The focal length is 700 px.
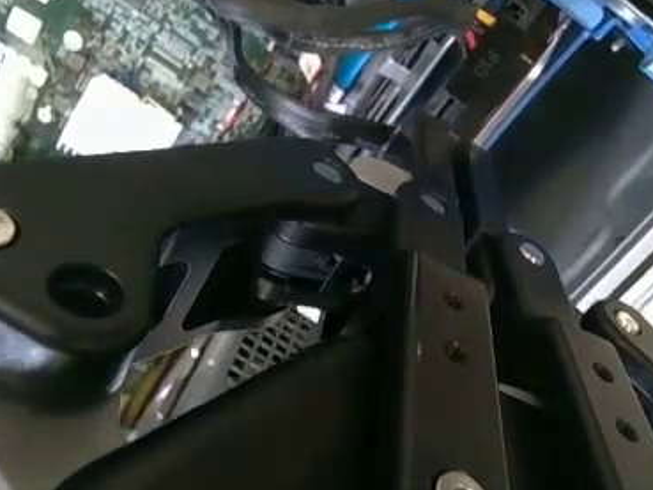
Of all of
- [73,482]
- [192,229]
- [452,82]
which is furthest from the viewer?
[452,82]

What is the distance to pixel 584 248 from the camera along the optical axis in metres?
0.20

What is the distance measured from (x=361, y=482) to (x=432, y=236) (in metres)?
0.05

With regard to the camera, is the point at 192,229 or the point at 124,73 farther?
the point at 124,73

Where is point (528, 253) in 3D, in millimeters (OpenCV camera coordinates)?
(37, 2, 124)

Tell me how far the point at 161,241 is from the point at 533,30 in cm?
12.0

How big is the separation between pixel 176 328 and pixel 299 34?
8.9 cm

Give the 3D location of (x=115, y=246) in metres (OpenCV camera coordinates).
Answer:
(-0.023, 0.000, 0.081)

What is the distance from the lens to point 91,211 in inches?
3.31

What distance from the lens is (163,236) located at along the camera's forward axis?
86 mm

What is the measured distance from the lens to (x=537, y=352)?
3.86 inches

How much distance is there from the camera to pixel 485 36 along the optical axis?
164 millimetres

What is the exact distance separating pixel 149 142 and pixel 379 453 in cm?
29.6

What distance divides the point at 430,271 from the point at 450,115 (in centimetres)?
9.4

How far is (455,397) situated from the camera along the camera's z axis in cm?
7.7

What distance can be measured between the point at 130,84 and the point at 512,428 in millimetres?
292

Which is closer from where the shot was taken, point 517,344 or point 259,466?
point 259,466

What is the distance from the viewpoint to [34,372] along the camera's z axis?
71 millimetres

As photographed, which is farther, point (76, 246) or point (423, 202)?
point (423, 202)

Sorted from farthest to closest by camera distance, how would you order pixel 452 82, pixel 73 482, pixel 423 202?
pixel 452 82
pixel 423 202
pixel 73 482

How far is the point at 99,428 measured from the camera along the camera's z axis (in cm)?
7.5

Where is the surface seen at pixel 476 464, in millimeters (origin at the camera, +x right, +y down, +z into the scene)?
(15, 22, 70)

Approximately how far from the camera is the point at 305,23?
0.16 m
